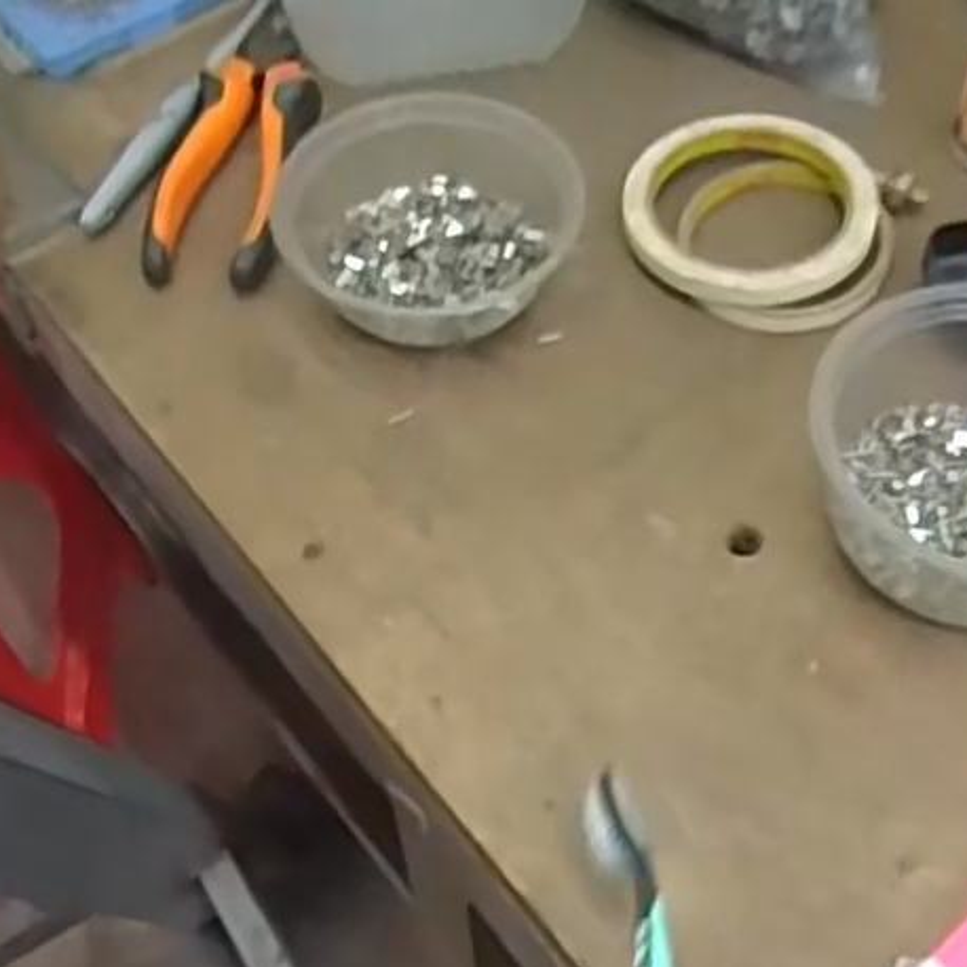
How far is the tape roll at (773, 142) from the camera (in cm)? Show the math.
Opposite edges: (620, 209), (881, 209)
Physical size ≈ 10.4 cm
Size in pixels = 881 − 620 = 261 px
Focal length ≈ 1350 px
Distance from the camera = focal length × physical size / size in pixels = 1350 × 10.4 / 261 = 53.8 cm
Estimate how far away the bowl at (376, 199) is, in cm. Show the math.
Opposite edges: (270, 219), (583, 219)
Physical size ≈ 12.1 cm
Size in pixels = 583 − 270 = 313 px
Distance from the camera = focal length × physical size / size in pixels = 1350 × 12.1 / 313 = 52.2 cm
